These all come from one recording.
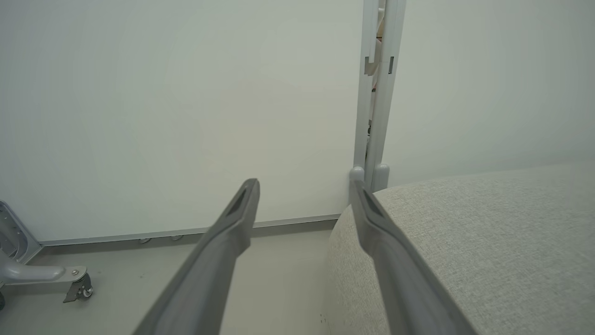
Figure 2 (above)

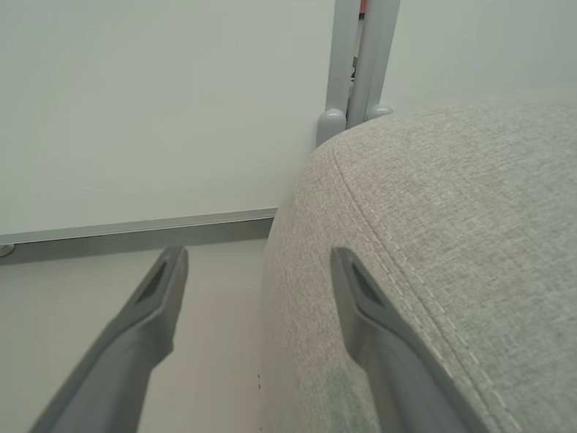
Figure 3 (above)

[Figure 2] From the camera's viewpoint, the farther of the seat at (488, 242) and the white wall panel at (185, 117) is the white wall panel.
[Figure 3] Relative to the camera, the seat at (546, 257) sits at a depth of 5.2 in.
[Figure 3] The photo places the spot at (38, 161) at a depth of 19.2 in.
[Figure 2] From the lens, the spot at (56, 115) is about 19.6 in away.
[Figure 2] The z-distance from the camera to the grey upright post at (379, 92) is 21.5 in.
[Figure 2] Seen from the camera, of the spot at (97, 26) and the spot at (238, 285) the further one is the spot at (238, 285).
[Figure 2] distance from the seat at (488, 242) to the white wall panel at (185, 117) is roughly 23.2 in
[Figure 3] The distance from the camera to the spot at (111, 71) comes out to 17.8 in.
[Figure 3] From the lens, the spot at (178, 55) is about 18.2 in away.
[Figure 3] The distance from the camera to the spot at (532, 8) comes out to 19.7 in.
